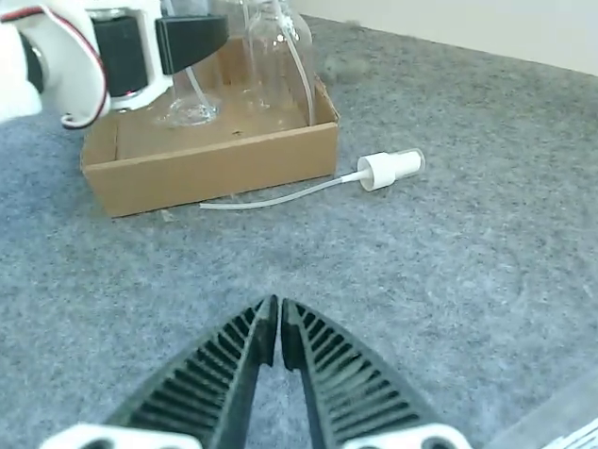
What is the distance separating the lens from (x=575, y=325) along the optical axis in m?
0.209

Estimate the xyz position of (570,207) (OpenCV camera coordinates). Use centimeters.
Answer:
(17.0, -1.1, 26.3)

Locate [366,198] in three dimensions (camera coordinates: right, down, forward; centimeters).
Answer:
(4.4, -1.7, 27.8)

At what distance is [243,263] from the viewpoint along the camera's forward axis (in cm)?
24.7

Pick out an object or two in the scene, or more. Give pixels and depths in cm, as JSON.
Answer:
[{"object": "box wall", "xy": [214, 168], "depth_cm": 26.2}]

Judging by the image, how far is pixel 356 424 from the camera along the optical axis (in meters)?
0.082

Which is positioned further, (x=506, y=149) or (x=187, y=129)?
(x=187, y=129)

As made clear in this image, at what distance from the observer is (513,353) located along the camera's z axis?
0.661ft

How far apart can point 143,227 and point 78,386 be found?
10.0 centimetres

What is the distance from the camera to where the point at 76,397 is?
0.653ft

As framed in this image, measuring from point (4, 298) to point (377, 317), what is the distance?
0.668ft

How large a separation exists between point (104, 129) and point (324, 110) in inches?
6.17

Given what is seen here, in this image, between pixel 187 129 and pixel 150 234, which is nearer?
pixel 150 234

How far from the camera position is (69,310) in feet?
0.759

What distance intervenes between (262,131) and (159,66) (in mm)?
140

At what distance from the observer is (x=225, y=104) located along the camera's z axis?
1.188 feet

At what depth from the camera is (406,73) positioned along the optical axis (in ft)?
1.261

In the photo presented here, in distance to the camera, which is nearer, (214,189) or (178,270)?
(178,270)
